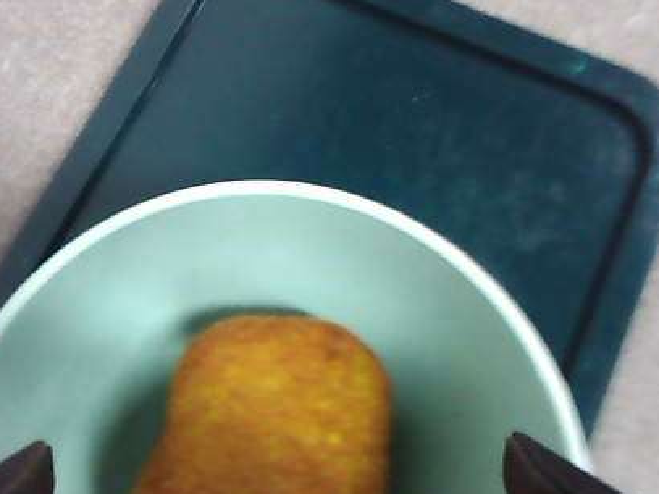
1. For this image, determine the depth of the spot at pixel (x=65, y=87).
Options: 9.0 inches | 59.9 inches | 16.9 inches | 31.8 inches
9.0 inches
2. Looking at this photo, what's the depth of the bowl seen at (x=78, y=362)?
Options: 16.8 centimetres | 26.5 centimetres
16.8 centimetres
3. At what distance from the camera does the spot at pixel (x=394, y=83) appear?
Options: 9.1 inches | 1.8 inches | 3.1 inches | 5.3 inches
9.1 inches
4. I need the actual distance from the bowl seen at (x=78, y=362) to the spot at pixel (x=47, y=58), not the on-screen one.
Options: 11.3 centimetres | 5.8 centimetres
11.3 centimetres
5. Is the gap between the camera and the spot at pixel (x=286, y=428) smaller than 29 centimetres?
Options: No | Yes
Yes
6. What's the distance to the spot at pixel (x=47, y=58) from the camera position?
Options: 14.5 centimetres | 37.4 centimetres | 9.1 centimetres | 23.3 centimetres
23.3 centimetres
